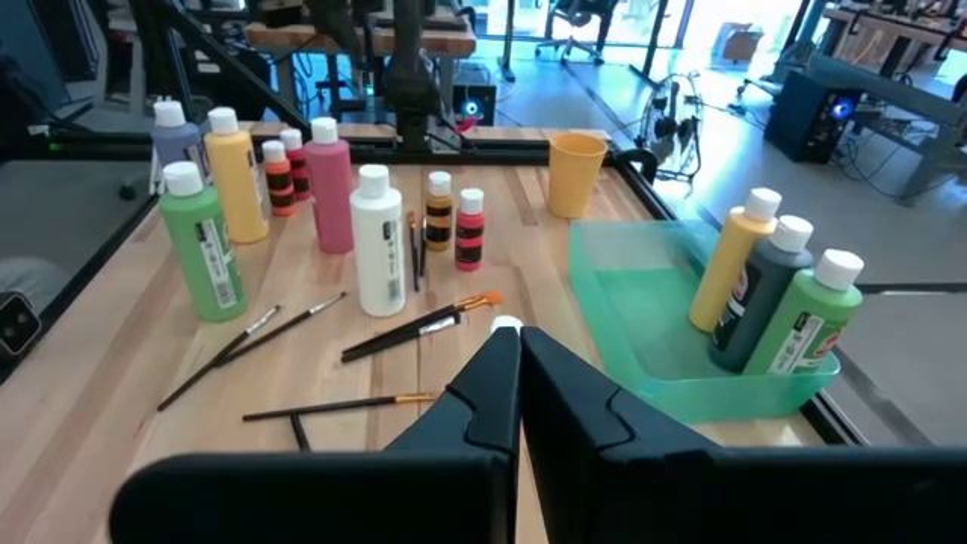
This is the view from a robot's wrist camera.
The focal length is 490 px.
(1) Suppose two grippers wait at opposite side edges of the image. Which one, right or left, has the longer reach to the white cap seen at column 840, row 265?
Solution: left
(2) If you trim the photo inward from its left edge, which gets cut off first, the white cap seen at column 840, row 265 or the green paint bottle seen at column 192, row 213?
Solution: the green paint bottle
